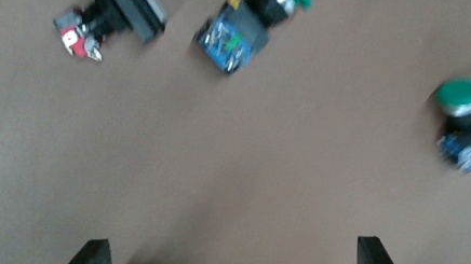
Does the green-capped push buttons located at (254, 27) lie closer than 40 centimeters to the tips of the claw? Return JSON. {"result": true}
